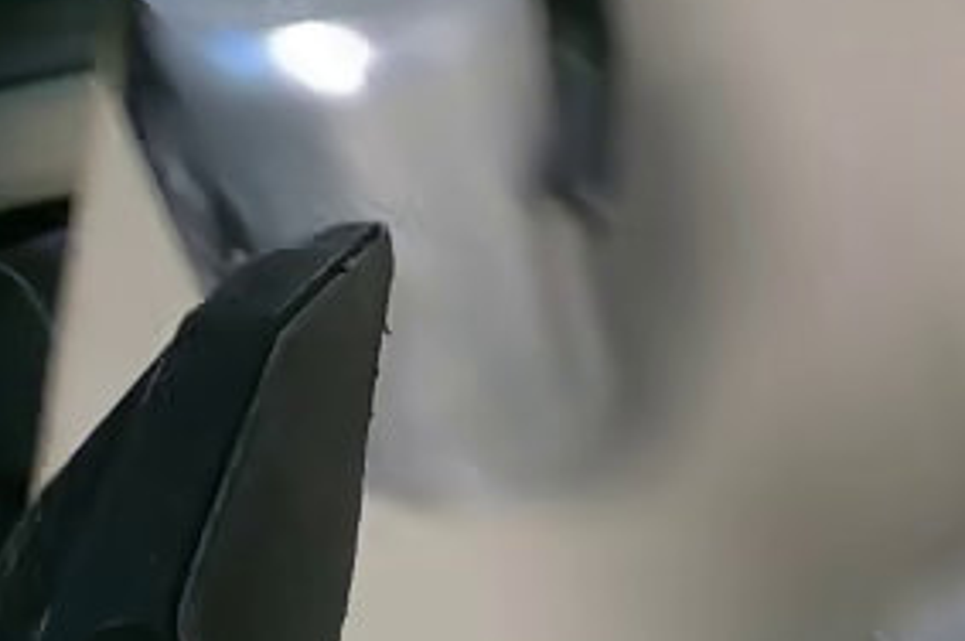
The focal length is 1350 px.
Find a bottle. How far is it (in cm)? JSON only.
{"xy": [335, 42], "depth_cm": 17.3}
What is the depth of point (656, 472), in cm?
31.6
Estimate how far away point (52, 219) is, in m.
1.171
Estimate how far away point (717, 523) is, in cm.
30.5
